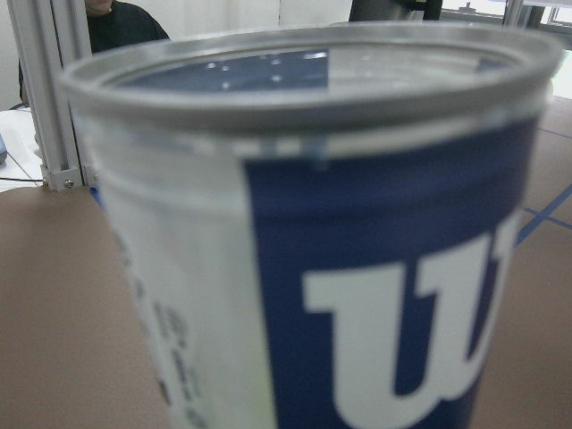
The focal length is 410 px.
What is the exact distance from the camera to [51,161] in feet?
1.455

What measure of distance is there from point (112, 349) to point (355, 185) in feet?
0.816

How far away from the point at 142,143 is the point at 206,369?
0.095 meters

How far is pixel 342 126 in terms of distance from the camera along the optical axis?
11.0cm

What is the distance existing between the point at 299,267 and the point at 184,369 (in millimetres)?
64

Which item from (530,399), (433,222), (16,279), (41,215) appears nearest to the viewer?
(433,222)

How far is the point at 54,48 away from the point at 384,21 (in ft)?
2.634

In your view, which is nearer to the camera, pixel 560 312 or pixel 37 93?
pixel 560 312

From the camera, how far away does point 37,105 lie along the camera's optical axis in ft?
1.357

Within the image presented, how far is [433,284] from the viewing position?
0.137 metres

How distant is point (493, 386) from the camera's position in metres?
0.283

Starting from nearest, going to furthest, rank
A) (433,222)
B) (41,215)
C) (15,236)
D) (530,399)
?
(433,222) → (530,399) → (15,236) → (41,215)

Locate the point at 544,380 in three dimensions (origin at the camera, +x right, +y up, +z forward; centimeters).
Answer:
(18.2, -11.6, 29.1)

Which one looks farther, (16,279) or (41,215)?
(41,215)

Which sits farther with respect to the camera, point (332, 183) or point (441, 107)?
point (441, 107)

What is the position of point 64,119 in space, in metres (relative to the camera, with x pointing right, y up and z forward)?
(-0.232, 0.101, 0.433)

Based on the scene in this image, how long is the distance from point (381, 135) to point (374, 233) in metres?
0.028

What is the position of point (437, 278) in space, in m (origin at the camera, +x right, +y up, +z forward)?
(0.053, -0.022, 0.144)

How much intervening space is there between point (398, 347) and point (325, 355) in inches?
1.13

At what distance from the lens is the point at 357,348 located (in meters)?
0.119

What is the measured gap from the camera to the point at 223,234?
109 mm

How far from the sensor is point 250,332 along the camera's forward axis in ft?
0.377

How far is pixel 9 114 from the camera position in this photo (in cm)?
96.3
